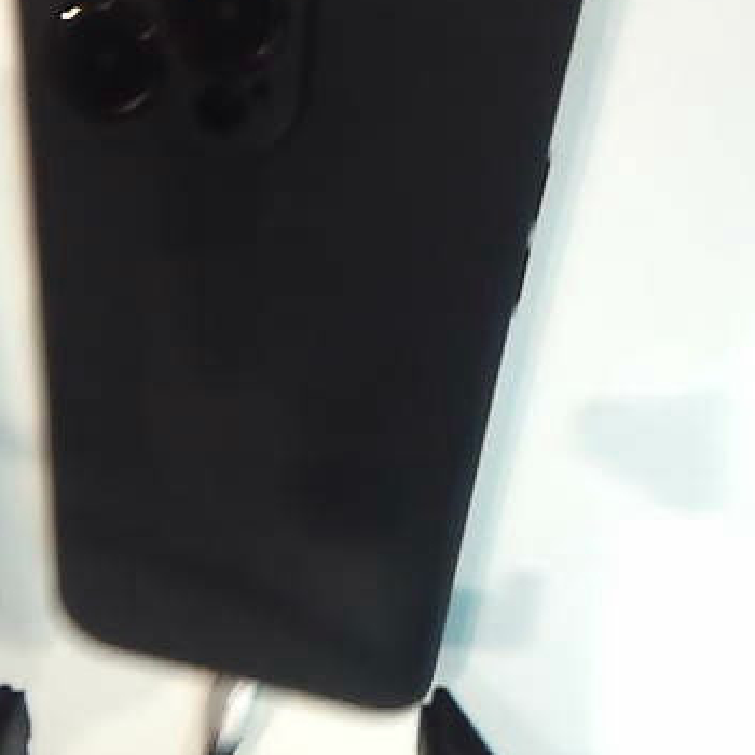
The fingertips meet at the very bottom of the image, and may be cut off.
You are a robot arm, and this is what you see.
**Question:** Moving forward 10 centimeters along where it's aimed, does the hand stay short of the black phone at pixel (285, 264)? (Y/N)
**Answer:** N

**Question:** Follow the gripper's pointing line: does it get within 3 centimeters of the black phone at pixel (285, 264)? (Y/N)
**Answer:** Y

